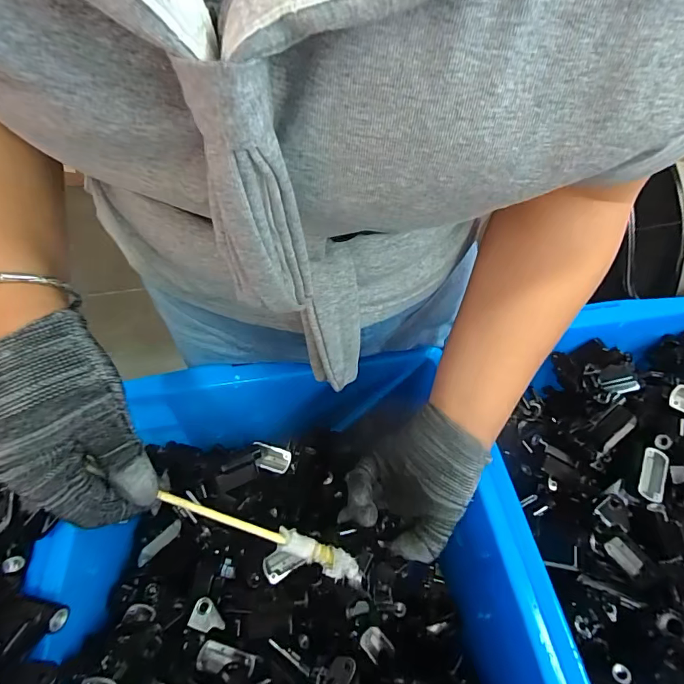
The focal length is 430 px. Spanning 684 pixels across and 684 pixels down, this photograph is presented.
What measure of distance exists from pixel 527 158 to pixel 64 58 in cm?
14.7

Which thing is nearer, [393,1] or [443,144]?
[393,1]

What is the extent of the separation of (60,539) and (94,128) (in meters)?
0.35

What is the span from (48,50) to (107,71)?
15mm

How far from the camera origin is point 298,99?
13.2 centimetres

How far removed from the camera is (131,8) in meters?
0.10

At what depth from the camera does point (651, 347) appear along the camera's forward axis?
1.800 ft

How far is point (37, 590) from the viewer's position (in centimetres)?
35.0

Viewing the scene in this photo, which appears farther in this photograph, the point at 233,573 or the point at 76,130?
the point at 233,573

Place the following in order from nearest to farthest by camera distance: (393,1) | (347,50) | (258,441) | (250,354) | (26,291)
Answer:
(393,1) → (347,50) → (26,291) → (250,354) → (258,441)

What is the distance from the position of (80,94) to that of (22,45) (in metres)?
0.02

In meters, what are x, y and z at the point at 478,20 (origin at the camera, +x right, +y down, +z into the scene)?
(0.038, -0.089, 0.110)

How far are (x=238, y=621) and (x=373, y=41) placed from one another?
1.696 ft

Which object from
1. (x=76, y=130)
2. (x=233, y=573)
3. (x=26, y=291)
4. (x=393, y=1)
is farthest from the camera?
(x=233, y=573)

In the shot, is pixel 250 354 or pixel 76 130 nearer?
pixel 76 130

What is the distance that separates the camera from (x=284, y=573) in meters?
0.47

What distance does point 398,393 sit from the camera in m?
0.53

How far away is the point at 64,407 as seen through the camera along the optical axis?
0.799 ft

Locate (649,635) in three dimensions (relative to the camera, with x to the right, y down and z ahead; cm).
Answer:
(29.2, 27.5, 41.0)

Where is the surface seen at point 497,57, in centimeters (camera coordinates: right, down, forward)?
(4.5, -8.2, 11.5)

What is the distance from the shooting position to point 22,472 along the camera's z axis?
0.781ft

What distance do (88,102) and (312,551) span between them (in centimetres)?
29.3

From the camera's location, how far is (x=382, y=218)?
0.547 ft
